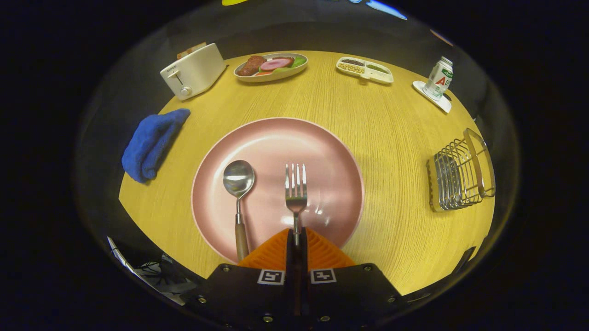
**For this image, is the camera closer to the point at 343,182 or not, when compared with the point at 355,272? Yes or no?**
no

**For this image, is the camera closer to the point at 195,163 or not, when compared with the point at 315,262? Yes or no?**
no

**Guess how far the point at 398,196 is from the lens. Tell me briefly.**
The estimated depth of the point at 398,196 from the camera is 16.0 cm.

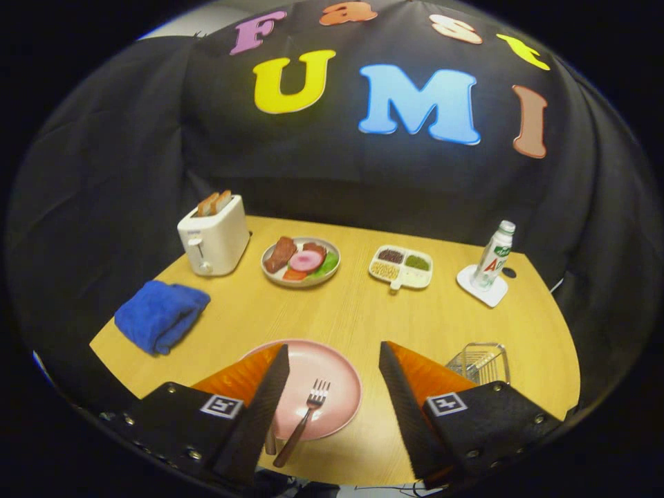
**For this image, is the camera closer to the point at 209,155 or not, when compared with the point at 296,425? Yes or no?**
no

**For this image, is the camera closer to the point at 338,173 or not, when compared with the point at 198,243? Yes or no?**
no

**Guess how far the point at 189,288 is from the lens. Tell me briefly.**
The estimated depth of the point at 189,288 from the camera is 43.2 cm.

